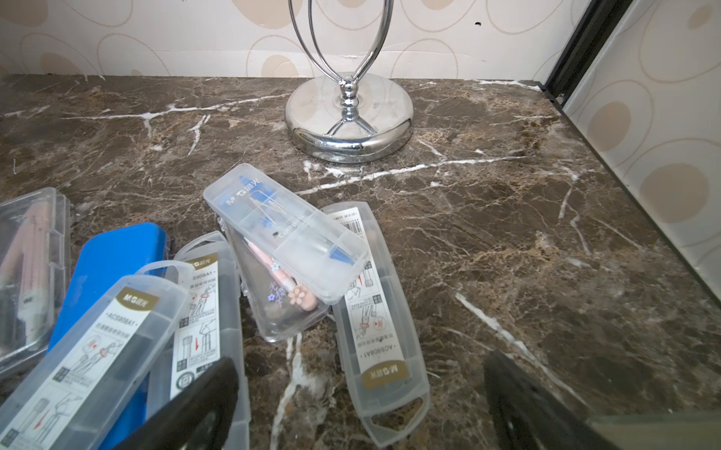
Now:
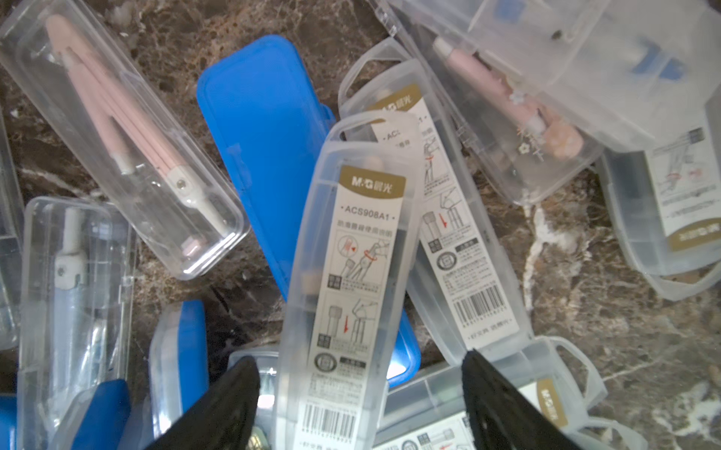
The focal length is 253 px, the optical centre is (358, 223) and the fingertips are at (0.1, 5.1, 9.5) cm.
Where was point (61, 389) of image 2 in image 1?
out of view
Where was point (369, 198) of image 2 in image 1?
[128, 309]
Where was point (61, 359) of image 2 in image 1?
out of view
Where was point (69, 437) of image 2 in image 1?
out of view
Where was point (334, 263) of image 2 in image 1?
[72, 357]
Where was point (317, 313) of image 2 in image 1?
[25, 404]
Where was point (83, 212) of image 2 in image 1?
out of view
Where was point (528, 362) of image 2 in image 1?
out of view
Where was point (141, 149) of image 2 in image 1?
[22, 274]
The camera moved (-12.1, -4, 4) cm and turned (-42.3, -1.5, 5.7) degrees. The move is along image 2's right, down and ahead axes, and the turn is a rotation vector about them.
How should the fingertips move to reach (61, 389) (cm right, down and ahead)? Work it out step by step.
In image 1: out of view, so can't triangulate
Depth ≈ 13.2 cm
Right of the camera ≈ -15.6 cm
Down from the camera ≈ 8.1 cm
Offset = (right, down, depth) - fingertips = (-15.6, 8.1, 13.2) - (0.1, 5.1, 9.5) = (-15.7, 3.0, 3.7) cm
Between the fingers? no
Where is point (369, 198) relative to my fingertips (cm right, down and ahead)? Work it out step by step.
In image 1: (128, 309)
Lens distortion: small
With the camera's turn undone = (128, 309) rotated by (42.3, 1.5, -5.7) degrees = (139, 136)
Parallax in x = 139 - 369 = -230 px
Pixels from centre = 139 - 358 = -219 px
Depth = (focal length · move right - pixels from centre · move ahead) / parallax = (253 · (-12.1) - (-219) · 4) / (-230) = (-3061.3 - (-876)) / (-230) = -2185.3 / (-230) = 9.5 cm
Right of the camera = (x - centre x) · depth / focal length = (369 - 358) · 9.5 / 253 = 0.4 cm
Down from the camera = (y - centre y) · depth / focal length = (198 - 223) · 9.5 / 253 = -0.9 cm
Offset = (right, down, depth) - fingertips = (0.4, -0.9, 9.5) - (0.1, 5.1, 9.5) = (0.3, -6.0, 0.0) cm
Between the fingers? no
